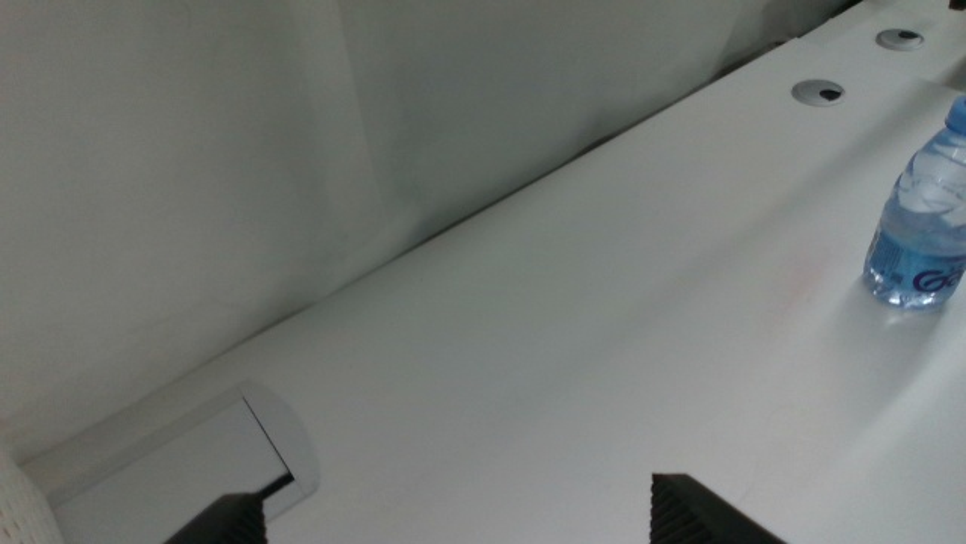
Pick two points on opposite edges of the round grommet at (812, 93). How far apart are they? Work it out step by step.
True span: about 5.0 cm
Endpoints: (793, 93), (844, 93)
Apparent span = 844 - 793 = 51 px
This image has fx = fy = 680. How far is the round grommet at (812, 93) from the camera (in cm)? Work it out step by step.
Depth = focal length * true span / apparent span = 680 * 5.0 / 51 = 66.7 cm
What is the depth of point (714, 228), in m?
0.56
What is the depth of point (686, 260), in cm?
54.0
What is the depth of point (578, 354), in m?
0.50
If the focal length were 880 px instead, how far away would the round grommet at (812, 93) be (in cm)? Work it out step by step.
Depth = focal length * true span / apparent span = 880 * 5.0 / 51 = 86.3 cm
